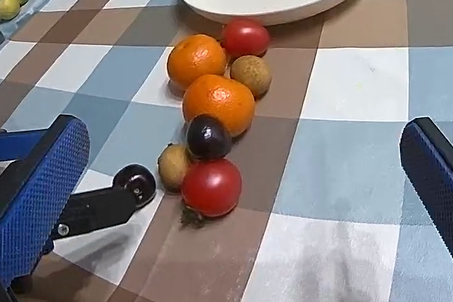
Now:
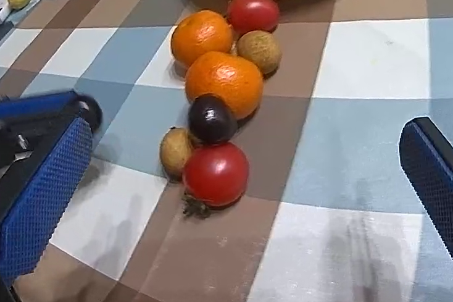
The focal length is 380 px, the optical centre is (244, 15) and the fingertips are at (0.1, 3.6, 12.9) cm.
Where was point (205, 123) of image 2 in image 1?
[204, 141]
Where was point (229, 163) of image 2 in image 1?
[224, 178]
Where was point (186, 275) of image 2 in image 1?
[183, 279]
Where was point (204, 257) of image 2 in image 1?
[200, 263]
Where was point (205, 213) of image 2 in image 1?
[201, 223]
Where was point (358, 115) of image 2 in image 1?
[342, 135]
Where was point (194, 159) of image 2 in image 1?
[192, 173]
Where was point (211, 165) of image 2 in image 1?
[207, 179]
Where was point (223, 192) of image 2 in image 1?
[219, 204]
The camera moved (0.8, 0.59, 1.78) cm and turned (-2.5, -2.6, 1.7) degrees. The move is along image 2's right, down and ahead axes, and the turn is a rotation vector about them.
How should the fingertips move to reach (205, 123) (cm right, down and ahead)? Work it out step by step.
In image 1: (204, 141)
Lens distortion: small
Corrected for the turn = (204, 141) rotated by (2.5, 2.6, -1.7) degrees = (225, 123)
Disparity in x = 225 - 205 = 20 px
Pixels from centre = 225 - 244 = -19 px
Depth = (focal length · move right - pixels from centre · move ahead) / disparity = (380 · 0.8 - (-19) · 1.78) / 20 = (304 - (-33.82)) / 20 = 337.82 / 20 = 16.9 cm
Right of the camera = (x - centre x) · depth / focal length = (205 - 244) · 16.9 / 380 = -1.7 cm
Down from the camera = (y - centre y) · depth / focal length = (123 - 15) · 16.9 / 380 = 4.8 cm
From the fingertips = (right, down, depth) - fingertips = (-1.7, 4.8, 16.9) - (0.1, 3.6, 12.9) = (-1.8, 1.2, 4.0) cm
Is that point where the fingertips would close? no
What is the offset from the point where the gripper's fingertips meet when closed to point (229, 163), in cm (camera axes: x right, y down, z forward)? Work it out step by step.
In image 1: (224, 178)
Lens distortion: significant, but it mostly cancels in the depth
Corrected for the turn = (224, 178) rotated by (2.5, 2.6, -1.7) degrees = (246, 159)
Disparity in x = 246 - 229 = 17 px
Pixels from centre = 246 - 244 = 2 px
Depth = (focal length · move right - pixels from centre · move ahead) / disparity = (380 · 0.8 - 2 · 1.78) / 17 = (304 - 3.56) / 17 = 300.44 / 17 = 17.7 cm
Right of the camera ≈ -0.7 cm
Down from the camera ≈ 7.2 cm
From the fingertips = (right, down, depth) - fingertips = (-0.7, 7.2, 17.7) - (0.1, 3.6, 12.9) = (-0.8, 3.6, 4.8) cm
Is that point where the fingertips would close? no
